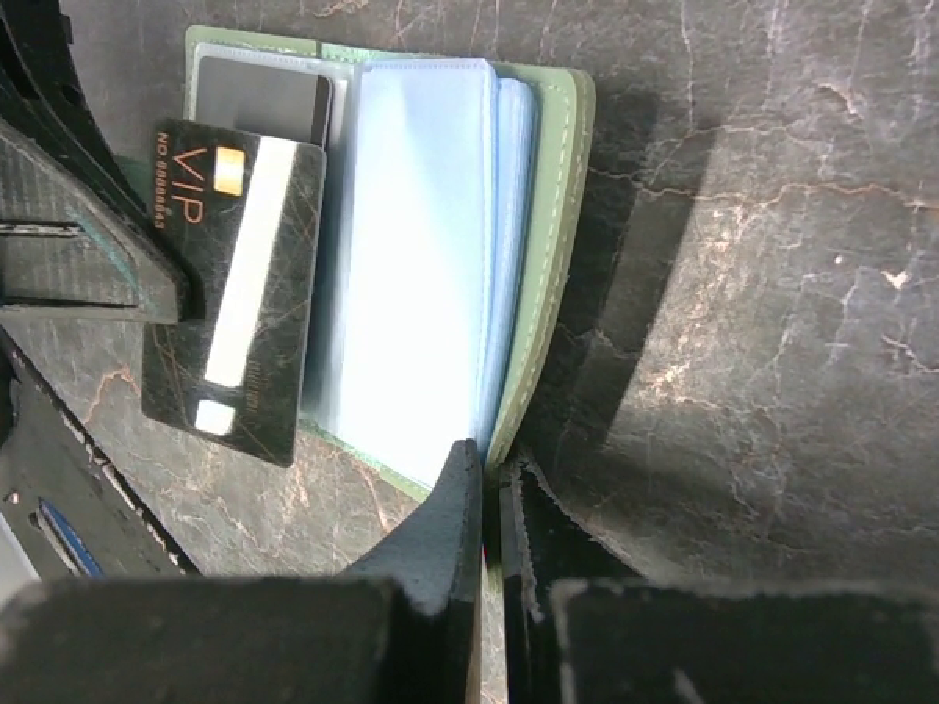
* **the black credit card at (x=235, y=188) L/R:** Left.
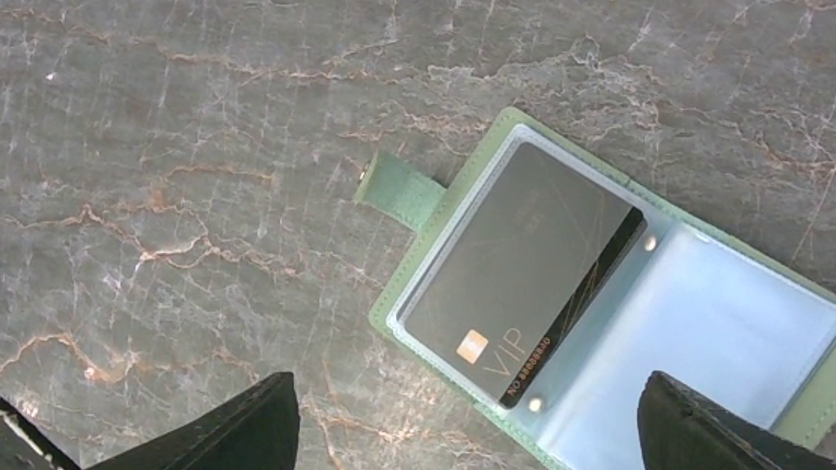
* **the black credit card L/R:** Right.
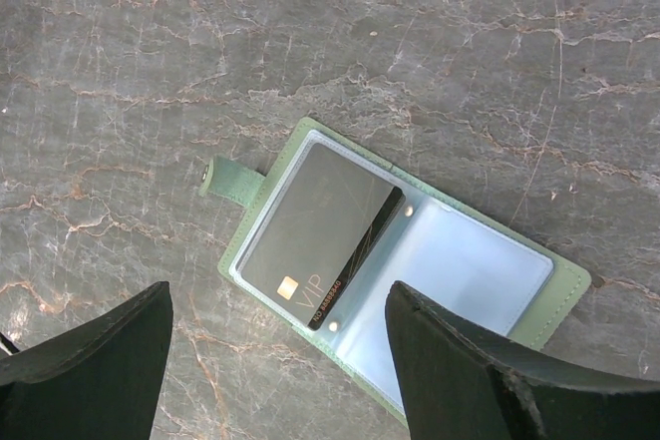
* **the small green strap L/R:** Left.
